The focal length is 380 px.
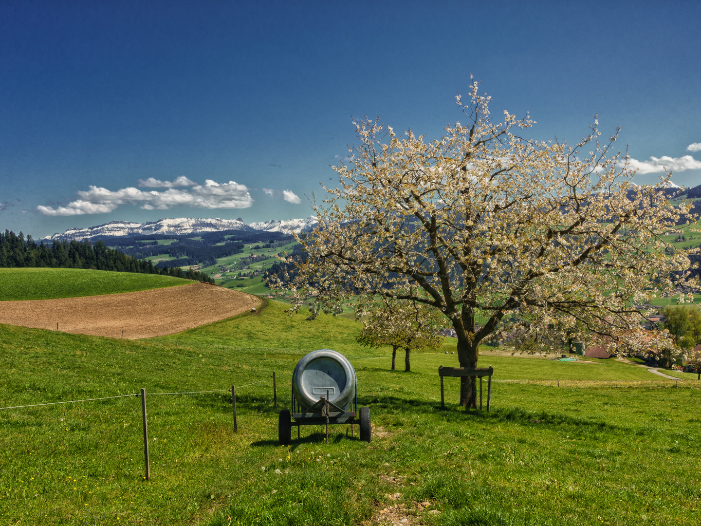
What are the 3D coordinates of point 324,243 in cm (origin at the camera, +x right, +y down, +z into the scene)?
(-134, -101, 2038)

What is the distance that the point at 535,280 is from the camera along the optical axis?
16869 millimetres

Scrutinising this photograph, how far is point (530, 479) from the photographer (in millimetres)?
9195

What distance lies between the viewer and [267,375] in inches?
1282

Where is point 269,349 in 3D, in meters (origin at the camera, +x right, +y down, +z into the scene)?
(-13.17, 14.21, 63.18)

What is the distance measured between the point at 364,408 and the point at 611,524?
7609mm

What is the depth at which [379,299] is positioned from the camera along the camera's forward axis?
818 inches

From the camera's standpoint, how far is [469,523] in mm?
6731

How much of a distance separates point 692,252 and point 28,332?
162 feet

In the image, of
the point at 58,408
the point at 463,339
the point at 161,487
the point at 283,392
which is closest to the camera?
the point at 161,487

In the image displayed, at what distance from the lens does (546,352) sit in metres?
20.4

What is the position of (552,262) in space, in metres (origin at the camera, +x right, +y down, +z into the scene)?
(9.48, -0.03, 17.79)

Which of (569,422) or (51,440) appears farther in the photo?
(569,422)

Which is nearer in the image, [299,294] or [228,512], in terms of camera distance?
[228,512]

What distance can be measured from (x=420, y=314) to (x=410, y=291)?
4.85 ft

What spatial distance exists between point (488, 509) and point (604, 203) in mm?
15986

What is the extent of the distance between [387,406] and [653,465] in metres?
11.5

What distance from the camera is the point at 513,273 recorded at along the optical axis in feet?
56.9

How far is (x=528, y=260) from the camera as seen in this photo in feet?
56.1

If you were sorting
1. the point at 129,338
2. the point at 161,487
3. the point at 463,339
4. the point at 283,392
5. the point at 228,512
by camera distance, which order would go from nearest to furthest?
1. the point at 228,512
2. the point at 161,487
3. the point at 463,339
4. the point at 283,392
5. the point at 129,338

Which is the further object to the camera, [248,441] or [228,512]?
[248,441]

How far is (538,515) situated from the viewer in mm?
6936

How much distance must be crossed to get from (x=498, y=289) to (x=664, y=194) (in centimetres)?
960
